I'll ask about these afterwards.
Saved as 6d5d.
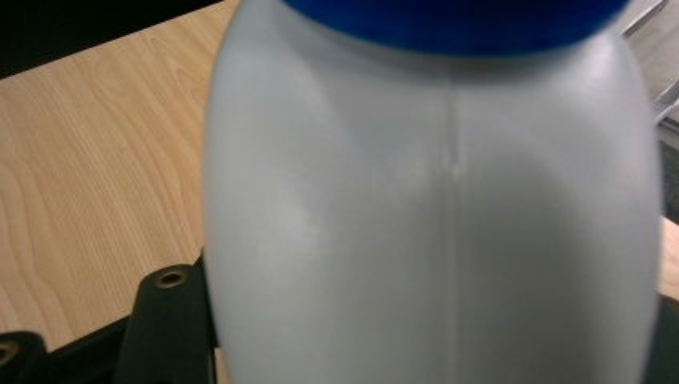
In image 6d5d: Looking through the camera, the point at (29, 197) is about 27.4 centimeters away.
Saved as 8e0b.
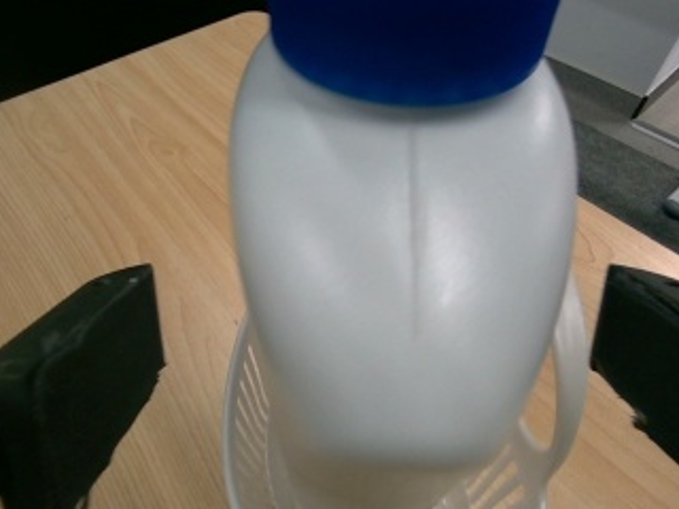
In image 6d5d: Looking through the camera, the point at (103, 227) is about 25.7 centimeters away.
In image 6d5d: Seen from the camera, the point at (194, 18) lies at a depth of 42.8 centimeters.
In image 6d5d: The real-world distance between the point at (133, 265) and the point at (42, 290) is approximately 5.8 centimeters.
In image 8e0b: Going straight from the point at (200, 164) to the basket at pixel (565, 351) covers 30.9 centimeters.
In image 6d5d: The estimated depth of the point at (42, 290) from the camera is 23.0 centimeters.
